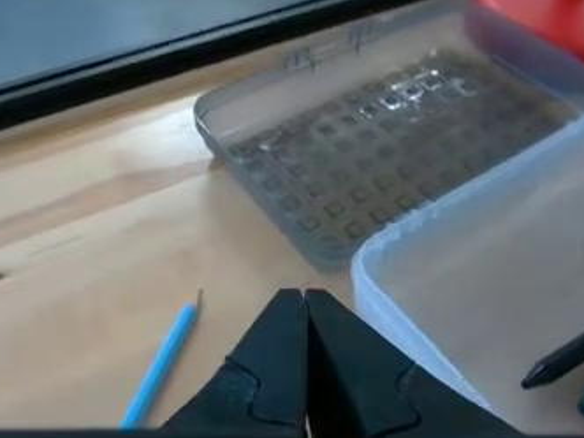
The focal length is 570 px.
Relative to the camera, the blue pencil at (x=159, y=375) sits at a depth of 24.3 cm.
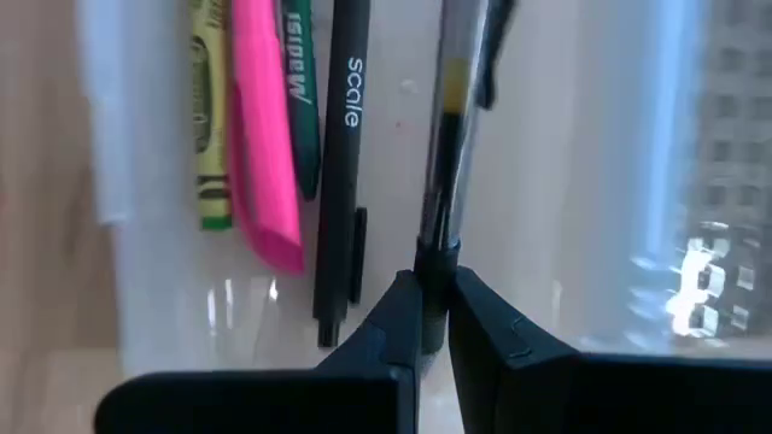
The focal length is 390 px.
Relative to the camera, the black pen at (x=341, y=169) sits at a depth of 10.6 cm.
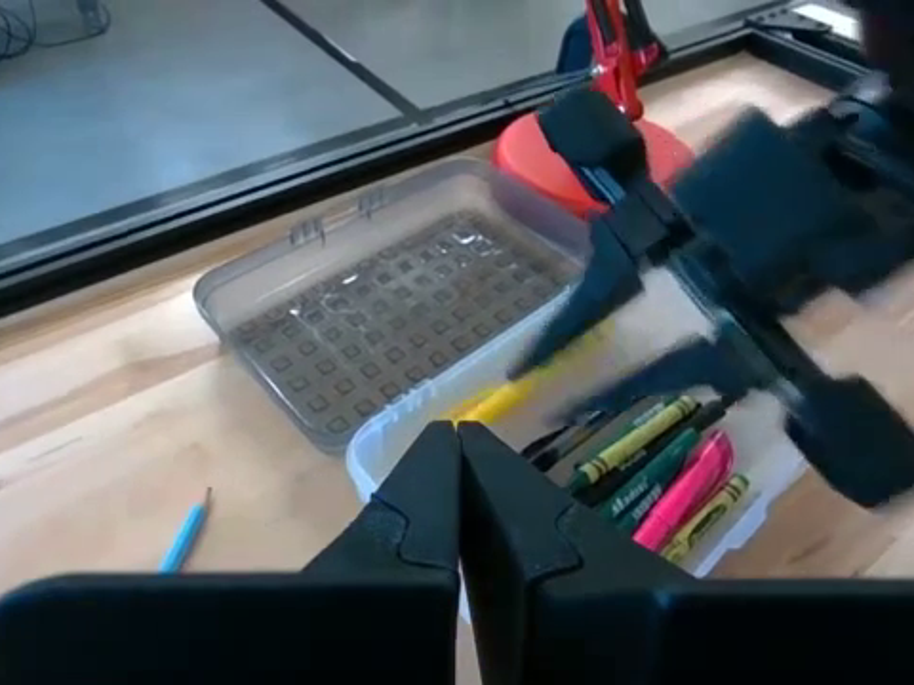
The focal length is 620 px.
Relative to the camera, the pink marker at (x=684, y=484) sits at a depth of 27.9 cm.
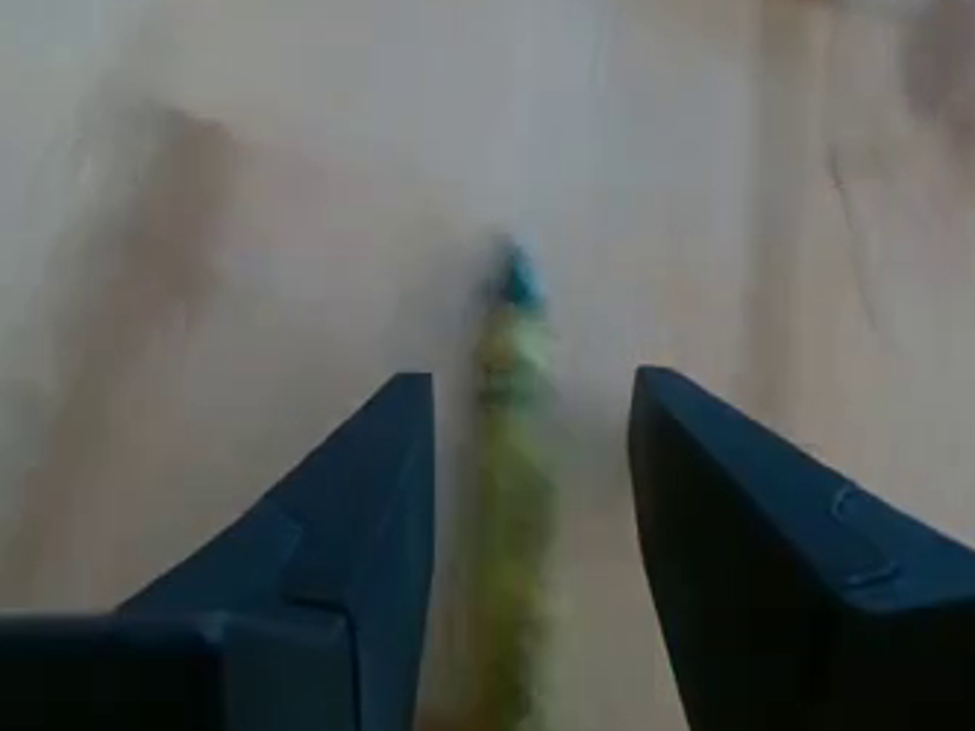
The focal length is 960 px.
Relative to the camera, the olive crayon at (x=506, y=485) sits at a depth of 11.0 cm.
